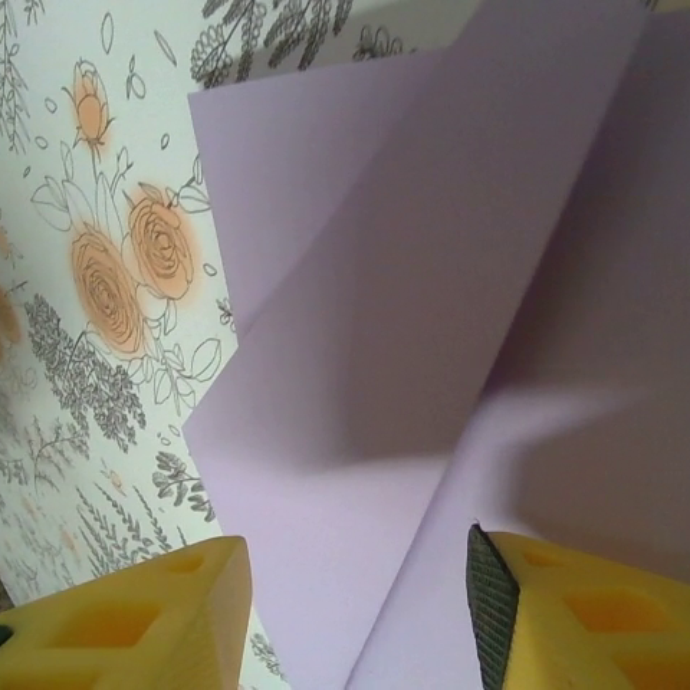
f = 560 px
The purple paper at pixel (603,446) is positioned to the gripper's right.
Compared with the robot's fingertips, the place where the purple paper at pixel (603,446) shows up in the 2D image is higher.
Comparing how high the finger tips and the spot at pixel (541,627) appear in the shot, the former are higher.
